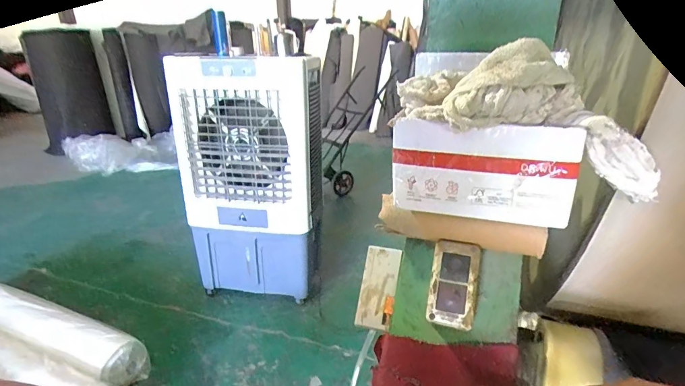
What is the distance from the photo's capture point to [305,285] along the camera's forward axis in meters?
2.448

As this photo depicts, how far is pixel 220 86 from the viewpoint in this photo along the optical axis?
194.6cm

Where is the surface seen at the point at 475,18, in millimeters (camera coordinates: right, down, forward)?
(130, -170, 375)

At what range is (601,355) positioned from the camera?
0.528m

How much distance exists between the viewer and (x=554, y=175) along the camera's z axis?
0.305 meters

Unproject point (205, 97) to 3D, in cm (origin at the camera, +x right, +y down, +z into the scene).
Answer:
(-74.6, -51.8, 209.0)

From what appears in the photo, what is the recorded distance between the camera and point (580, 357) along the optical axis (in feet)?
1.726

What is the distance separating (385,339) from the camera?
1.289 feet

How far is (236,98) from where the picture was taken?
2.066 m

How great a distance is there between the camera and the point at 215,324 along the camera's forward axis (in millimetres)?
2176

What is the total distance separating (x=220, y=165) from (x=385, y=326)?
1923 mm

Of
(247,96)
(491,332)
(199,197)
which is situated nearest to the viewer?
(491,332)

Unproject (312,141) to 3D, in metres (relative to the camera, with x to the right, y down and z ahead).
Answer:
(-0.166, -0.286, 2.132)

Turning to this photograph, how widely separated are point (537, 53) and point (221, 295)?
2659 mm

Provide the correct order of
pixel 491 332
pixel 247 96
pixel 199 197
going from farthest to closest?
pixel 199 197
pixel 247 96
pixel 491 332

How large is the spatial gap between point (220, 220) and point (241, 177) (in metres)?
0.347

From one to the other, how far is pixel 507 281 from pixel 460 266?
0.063 m

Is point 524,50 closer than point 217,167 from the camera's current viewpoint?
Yes

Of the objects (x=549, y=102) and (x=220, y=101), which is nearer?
(x=549, y=102)

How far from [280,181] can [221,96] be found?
54.7 cm

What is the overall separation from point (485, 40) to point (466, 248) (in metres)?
0.206

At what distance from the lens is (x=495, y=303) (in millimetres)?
380
